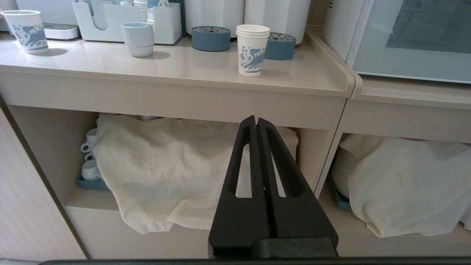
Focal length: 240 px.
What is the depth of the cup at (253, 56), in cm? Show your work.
True size ≈ 11.4 cm
Opposite edges: (253, 25), (253, 76)
Size in the image = 76 − 25 = 51 px
Depth = focal length × true size / size in the image = 240 × 11.4 / 51 = 53.6 cm
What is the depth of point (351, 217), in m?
0.84
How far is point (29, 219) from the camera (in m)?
0.84
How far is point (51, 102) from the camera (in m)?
0.58
